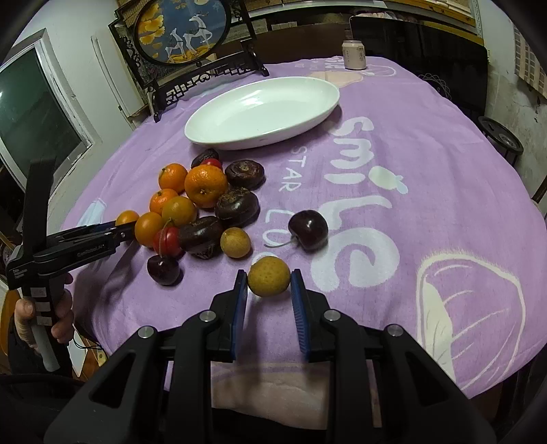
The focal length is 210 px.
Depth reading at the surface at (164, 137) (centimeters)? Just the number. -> 39.2
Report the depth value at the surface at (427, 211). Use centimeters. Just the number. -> 14.6
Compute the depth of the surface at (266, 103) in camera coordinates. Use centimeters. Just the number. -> 34.9
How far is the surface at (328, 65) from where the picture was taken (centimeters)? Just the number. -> 49.9
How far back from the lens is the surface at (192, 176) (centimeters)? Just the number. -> 19.4
